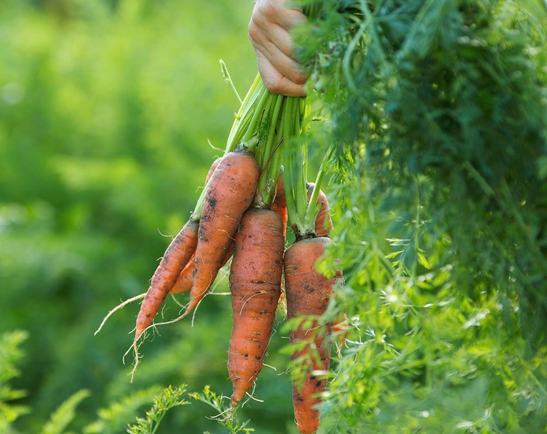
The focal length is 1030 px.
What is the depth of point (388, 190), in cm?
67.0
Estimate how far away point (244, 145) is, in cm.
86.5
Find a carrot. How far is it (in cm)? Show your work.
Pixel: (253, 295)
Edges: (233, 406), (264, 209)
Apparent span = sqrt((264 - 233)^2 + (406 - 209)^2) = 199 px
Actual span ≈ 16.5 cm
Distance from the camera = focal length * actual span / apparent span = 1030 * 16.5 / 199 = 85.4 cm
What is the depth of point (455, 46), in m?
0.640
